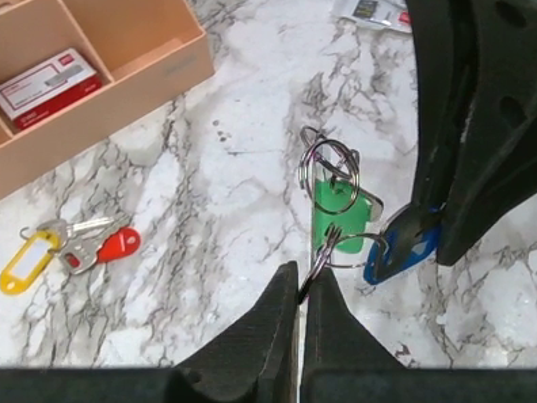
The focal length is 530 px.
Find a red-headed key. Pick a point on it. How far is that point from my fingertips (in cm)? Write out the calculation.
Where the fingertips would meet: pixel (307, 279), depth ≈ 14.9 cm
Red-headed key: pixel (124, 244), depth ≈ 36.5 cm
Forward = object depth - fingertip depth = 36.5 - 14.9 = 21.6 cm
Right of the fingertips ≈ -13.6 cm
Down from the fingertips ≈ 0.4 cm
Straight-line distance = sqrt(forward^2 + right^2 + down^2) = sqrt(21.6^2 + (-13.6)^2 + 0.4^2) = 25.5 cm
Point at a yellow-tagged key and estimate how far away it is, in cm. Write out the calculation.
Location: (33, 258)
Edges: (5, 292), (52, 234)
Apparent size = sqrt((52 - 5)^2 + (292 - 234)^2) = 75 px
Actual size ≈ 4.7 cm
Depth = focal length * actual size / apparent size = 530 * 4.7 / 75 = 33.2 cm
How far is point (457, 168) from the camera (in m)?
0.164
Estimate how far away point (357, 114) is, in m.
0.432
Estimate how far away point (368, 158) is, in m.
0.407
